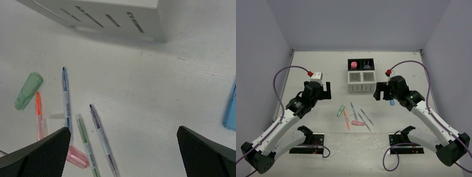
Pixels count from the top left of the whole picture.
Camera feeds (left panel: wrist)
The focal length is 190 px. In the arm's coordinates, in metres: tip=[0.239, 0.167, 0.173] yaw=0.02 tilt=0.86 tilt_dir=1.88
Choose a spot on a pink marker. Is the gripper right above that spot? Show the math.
Pink marker: pixel (76, 157)
Where the gripper would land: (157, 107)
Offset right in the picture ≈ -0.144 m
Offset up in the picture ≈ -0.096 m
Picture right, in the arm's axes = (cos(yaw), sin(yaw)) = (cos(0.02), sin(0.02)) = (1.000, 0.020)
Picture up, in the arm's axes = (-sin(yaw), cos(yaw)) = (-0.020, 1.000)
Move = offset right · picture right + offset up · picture up = -0.144 · (1.000, 0.020) + (-0.096) · (-0.020, 1.000) = (-0.142, -0.099) m
New position = tip + move = (0.239, 0.167) + (-0.142, -0.099) = (0.097, 0.068) m
Distance to move = √((-0.142)² + (-0.099)²) = 0.173 m
Lined up (within 0.02 m)? 0.173 ≥ 0.02, so no
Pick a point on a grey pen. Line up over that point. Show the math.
Grey pen: pixel (104, 142)
Where the gripper would land: (157, 107)
Offset right in the picture ≈ -0.091 m
Offset up in the picture ≈ -0.062 m
Picture right, in the arm's axes = (cos(yaw), sin(yaw)) = (cos(0.02), sin(0.02)) = (1.000, 0.020)
Picture up, in the arm's axes = (-sin(yaw), cos(yaw)) = (-0.020, 1.000)
Move = offset right · picture right + offset up · picture up = -0.091 · (1.000, 0.020) + (-0.062) · (-0.020, 1.000) = (-0.090, -0.064) m
New position = tip + move = (0.239, 0.167) + (-0.090, -0.064) = (0.149, 0.103) m
Distance to move = √((-0.090)² + (-0.064)²) = 0.110 m
Lined up before moving (within 0.02 m)? 0.110 ≥ 0.02, so no
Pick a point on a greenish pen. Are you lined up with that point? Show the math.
Greenish pen: pixel (89, 150)
Where the gripper would land: (157, 107)
Offset right in the picture ≈ -0.120 m
Offset up in the picture ≈ -0.081 m
Picture right, in the arm's axes = (cos(yaw), sin(yaw)) = (cos(0.02), sin(0.02)) = (1.000, 0.020)
Picture up, in the arm's axes = (-sin(yaw), cos(yaw)) = (-0.020, 1.000)
Move = offset right · picture right + offset up · picture up = -0.120 · (1.000, 0.020) + (-0.081) · (-0.020, 1.000) = (-0.118, -0.083) m
New position = tip + move = (0.239, 0.167) + (-0.118, -0.083) = (0.121, 0.084) m
Distance to move = √((-0.118)² + (-0.083)²) = 0.144 m
Lined up (within 0.02 m)? 0.144 ≥ 0.02, so no
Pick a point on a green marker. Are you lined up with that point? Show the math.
Green marker: pixel (28, 90)
Where the gripper would land: (157, 107)
Offset right in the picture ≈ -0.246 m
Offset up in the picture ≈ 0.027 m
Picture right, in the arm's axes = (cos(yaw), sin(yaw)) = (cos(0.02), sin(0.02)) = (1.000, 0.020)
Picture up, in the arm's axes = (-sin(yaw), cos(yaw)) = (-0.020, 1.000)
Move = offset right · picture right + offset up · picture up = -0.246 · (1.000, 0.020) + 0.027 · (-0.020, 1.000) = (-0.247, 0.022) m
New position = tip + move = (0.239, 0.167) + (-0.247, 0.022) = (-0.008, 0.189) m
Distance to move = √((-0.247)² + 0.022²) = 0.248 m
Lined up (within 0.02 m)? 0.248 ≥ 0.02, so no
